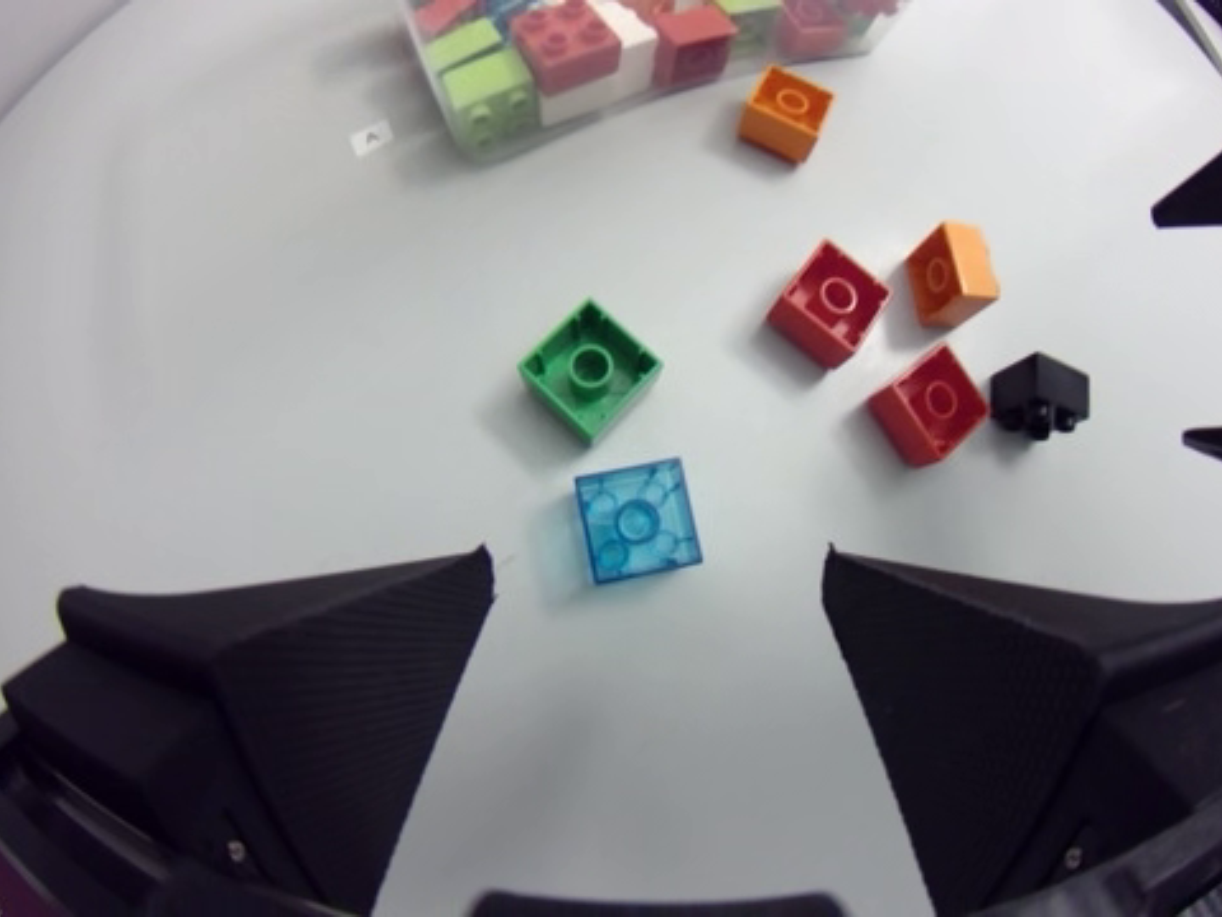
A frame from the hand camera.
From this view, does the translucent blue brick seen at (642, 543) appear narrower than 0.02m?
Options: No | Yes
No
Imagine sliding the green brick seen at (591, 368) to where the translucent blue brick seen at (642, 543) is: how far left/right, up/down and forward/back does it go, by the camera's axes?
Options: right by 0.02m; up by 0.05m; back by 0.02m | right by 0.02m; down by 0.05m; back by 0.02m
right by 0.02m; down by 0.05m; back by 0.02m
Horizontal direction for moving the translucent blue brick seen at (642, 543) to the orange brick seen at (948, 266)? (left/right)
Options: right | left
right
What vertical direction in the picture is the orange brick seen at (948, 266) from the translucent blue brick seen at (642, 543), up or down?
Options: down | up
up
